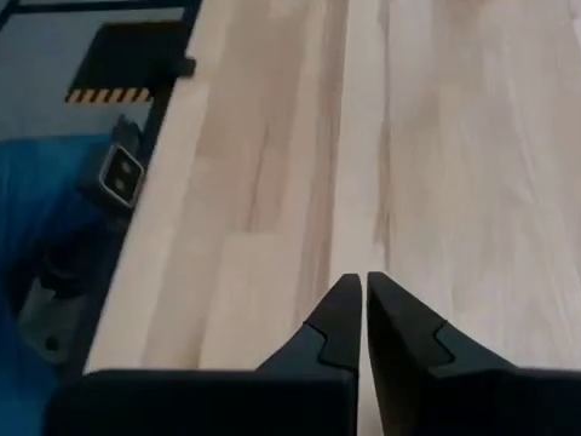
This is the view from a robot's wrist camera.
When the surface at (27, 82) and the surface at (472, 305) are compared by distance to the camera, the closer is the surface at (472, 305).
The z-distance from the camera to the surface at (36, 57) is 77.9 inches.
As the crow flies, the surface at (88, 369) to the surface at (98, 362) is 0.3 inches.
